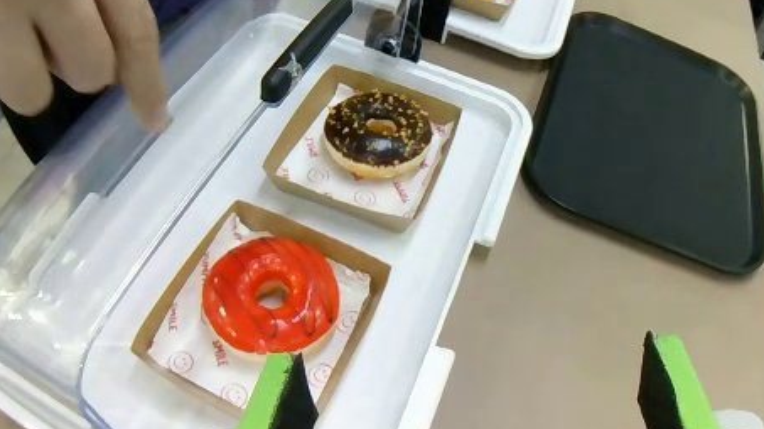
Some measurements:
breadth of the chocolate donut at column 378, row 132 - 0.091 meters.
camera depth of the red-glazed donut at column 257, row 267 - 0.403 meters.
